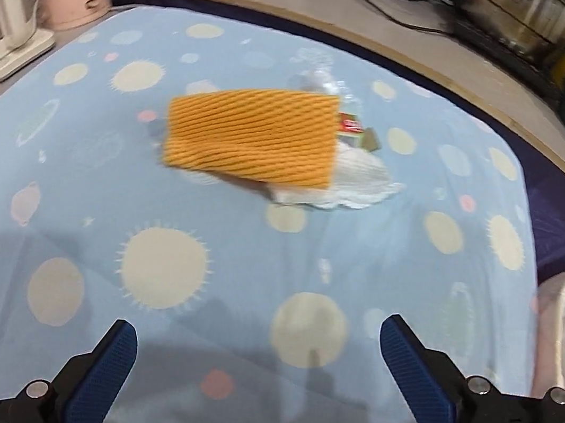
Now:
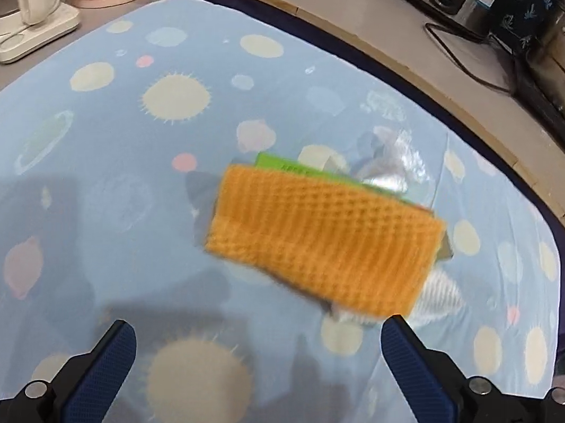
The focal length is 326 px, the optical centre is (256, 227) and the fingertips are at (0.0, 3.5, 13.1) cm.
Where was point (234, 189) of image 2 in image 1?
[176, 113]
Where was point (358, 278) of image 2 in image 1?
[280, 156]
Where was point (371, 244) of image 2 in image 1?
[283, 127]
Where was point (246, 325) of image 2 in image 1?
[201, 215]
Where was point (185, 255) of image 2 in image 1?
[149, 172]
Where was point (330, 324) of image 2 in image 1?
[274, 208]
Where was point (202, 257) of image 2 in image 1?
[163, 170]
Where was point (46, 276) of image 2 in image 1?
[43, 204]
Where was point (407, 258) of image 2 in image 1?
[314, 131]
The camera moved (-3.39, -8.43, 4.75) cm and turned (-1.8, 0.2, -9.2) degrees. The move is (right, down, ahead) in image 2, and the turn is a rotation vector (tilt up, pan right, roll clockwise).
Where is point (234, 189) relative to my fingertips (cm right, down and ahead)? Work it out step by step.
In image 1: (176, 113)
Lens distortion: too large to triangulate
Depth by eye ~ 18.9 cm
Right of the camera = (x - centre x) * depth / focal length = (234 - 256) * 18.9 / 326 = -1.3 cm
Down from the camera = (y - centre y) * depth / focal length = (189 - 227) * 18.9 / 326 = -2.2 cm
Offset = (right, down, depth) - fingertips = (-1.3, -2.2, 18.9) - (0.0, 3.5, 13.1) = (-1.3, -5.7, 5.8) cm
Is that point where the fingertips would close? no
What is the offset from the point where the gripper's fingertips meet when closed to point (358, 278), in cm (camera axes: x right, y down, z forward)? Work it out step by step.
In image 1: (280, 156)
Lens distortion: small
Without the rotation = (280, 156) rotated by (1.8, -0.2, 9.2) degrees = (291, 150)
Shift in y = 150 - 278 = -128 px
Pixels from centre = 150 - 227 = -77 px
Depth = (focal length * move down - pixels from centre * move ahead) / shift = (326 * (-8.43) - (-77) * 4.75) / (-128) = (-2748.18 - (-365.75)) / (-128) = -2382.43 / (-128) = 18.6 cm
Right of the camera ~ 6.1 cm
Down from the camera ~ 3.0 cm
Offset = (right, down, depth) - fingertips = (6.1, 3.0, 18.6) - (0.0, 3.5, 13.1) = (6.1, -0.5, 5.5) cm
Is that point where the fingertips would close? no
